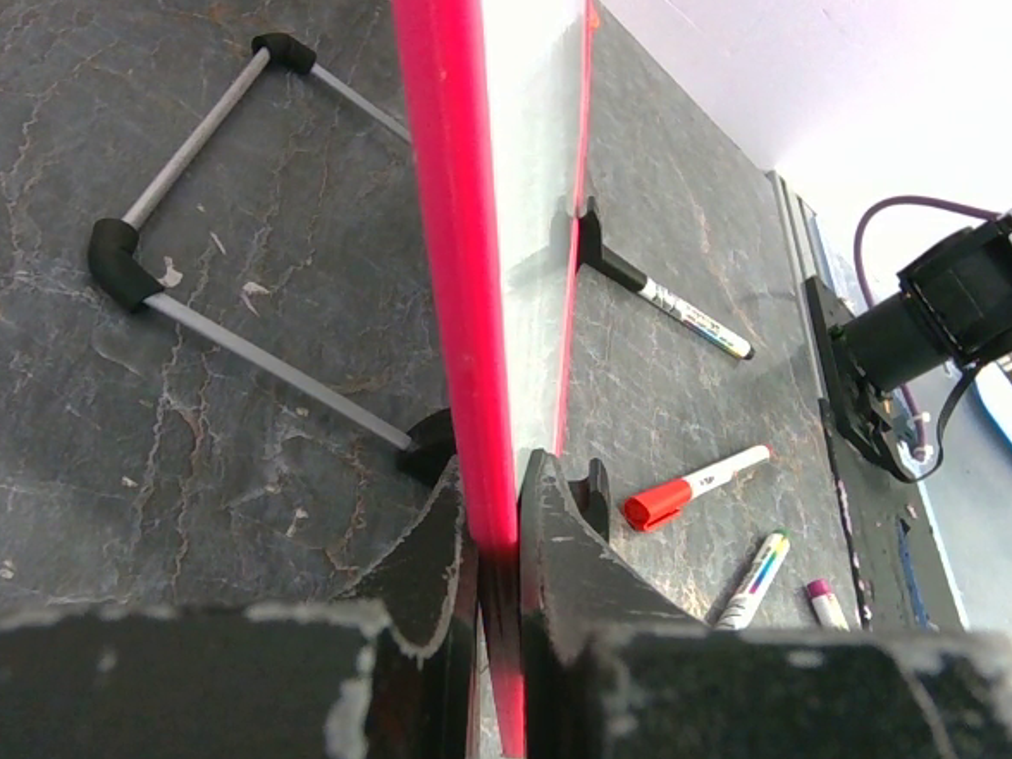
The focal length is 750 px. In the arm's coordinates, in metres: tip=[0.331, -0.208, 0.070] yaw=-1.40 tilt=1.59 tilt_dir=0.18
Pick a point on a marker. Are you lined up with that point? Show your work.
Marker: pixel (746, 599)
Going straight down, the gripper lands at: (343, 588)
Offset right in the picture ~ 0.178 m
Offset up in the picture ~ 0.045 m
Picture right, in the arm's axes = (cos(yaw), sin(yaw)) = (cos(-1.40), sin(-1.40)) = (0.170, -0.985)
Picture up, in the arm's axes = (-sin(yaw), cos(yaw)) = (0.985, 0.170)
Move = offset right * picture right + offset up * picture up = 0.178 * (0.170, -0.985) + 0.045 * (0.985, 0.170) = (0.075, -0.168) m
New position = tip + move = (0.331, -0.208) + (0.075, -0.168) = (0.406, -0.376) m
Distance to move = sqrt(0.075**2 + (-0.168)**2) = 0.184 m
Lined up (within 0.02 m)? 0.184 >= 0.02, so no
